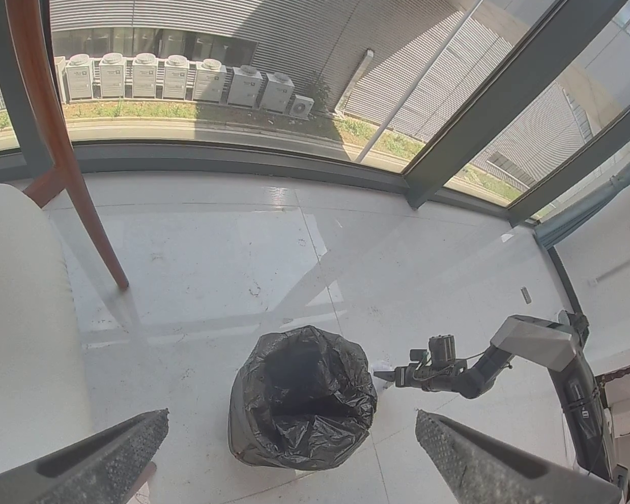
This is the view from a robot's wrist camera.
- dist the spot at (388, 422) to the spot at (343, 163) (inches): 39.3
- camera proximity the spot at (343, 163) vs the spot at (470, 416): spot at (470, 416)
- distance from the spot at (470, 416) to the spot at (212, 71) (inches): 56.5
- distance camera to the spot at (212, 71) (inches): 24.9
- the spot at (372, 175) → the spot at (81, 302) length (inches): 47.2
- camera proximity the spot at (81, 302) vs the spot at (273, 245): spot at (81, 302)
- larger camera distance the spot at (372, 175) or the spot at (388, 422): spot at (372, 175)
